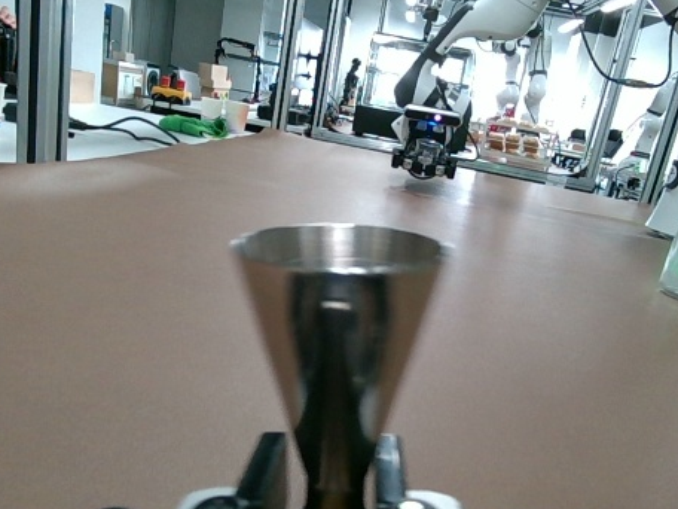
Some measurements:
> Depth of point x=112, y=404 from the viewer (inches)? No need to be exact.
10in
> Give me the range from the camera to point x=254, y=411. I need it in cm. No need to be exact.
28cm
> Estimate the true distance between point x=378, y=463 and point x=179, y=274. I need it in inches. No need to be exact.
13in
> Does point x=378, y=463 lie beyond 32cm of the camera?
no
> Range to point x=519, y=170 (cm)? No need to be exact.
234cm
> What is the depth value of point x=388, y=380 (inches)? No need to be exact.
5in
